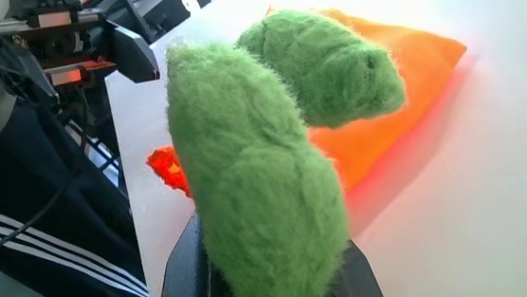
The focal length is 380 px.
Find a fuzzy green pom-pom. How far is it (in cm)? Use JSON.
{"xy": [343, 80], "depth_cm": 7.8}
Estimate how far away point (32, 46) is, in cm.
21.4
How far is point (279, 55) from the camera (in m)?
0.085
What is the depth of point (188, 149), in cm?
6.1
